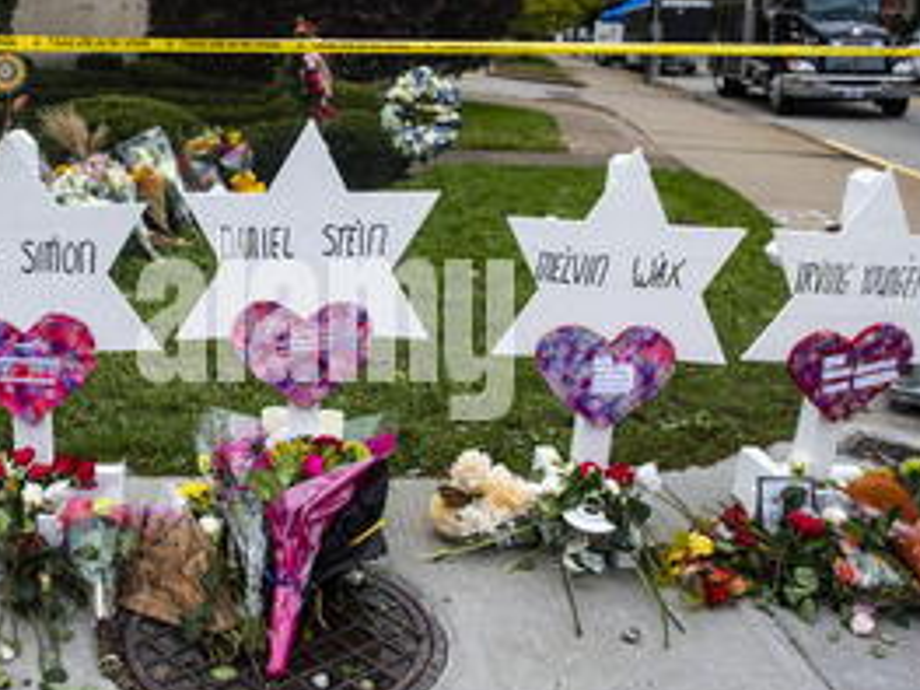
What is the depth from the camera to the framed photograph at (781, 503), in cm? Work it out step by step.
Edge pixels: (755, 503), (814, 503)
Real size parallel to the image plane ≈ 21.7 cm
Apparent size = 814 - 755 = 59 px
Focal length ≈ 1160 px
Distance = focal length · real size / apparent size = 1160 · 21.7 / 59 = 426.6 cm
